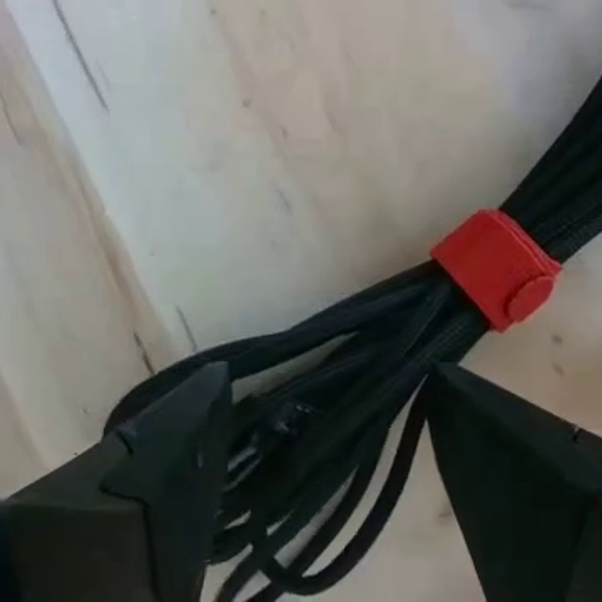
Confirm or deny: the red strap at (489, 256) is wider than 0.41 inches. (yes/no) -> yes
